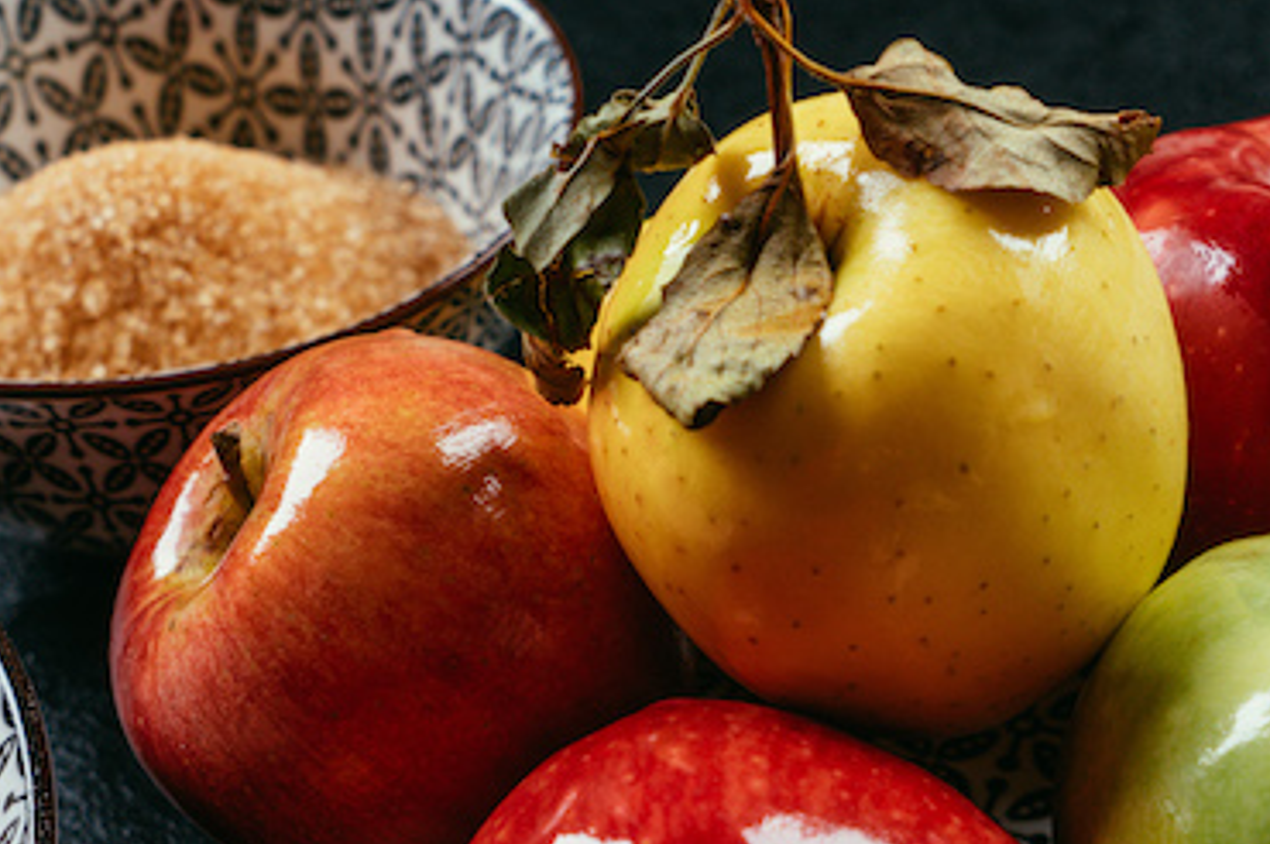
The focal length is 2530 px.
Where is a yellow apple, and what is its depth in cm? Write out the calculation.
Position in the image: (907, 440)
Opposite edges: (743, 681), (1093, 193)
Size in the image = √((1093 − 743)² + (681 − 193)²) = 601 px
Real size ≈ 6.9 cm
Depth = focal length × real size / size in the image = 2530 × 6.9 / 601 = 29.0 cm
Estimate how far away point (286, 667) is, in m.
0.31
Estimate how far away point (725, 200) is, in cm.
29.6
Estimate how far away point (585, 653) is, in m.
0.32
